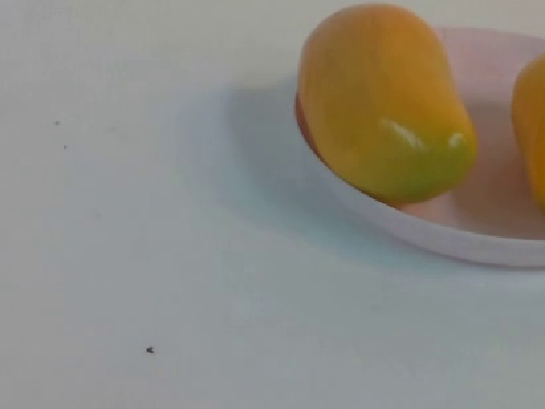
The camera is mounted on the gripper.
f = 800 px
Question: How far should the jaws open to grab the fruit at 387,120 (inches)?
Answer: approx. 2.4in

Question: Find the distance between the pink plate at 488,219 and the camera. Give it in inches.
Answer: approx. 13.7in

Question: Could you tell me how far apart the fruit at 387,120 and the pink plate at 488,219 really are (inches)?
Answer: approx. 2.8in

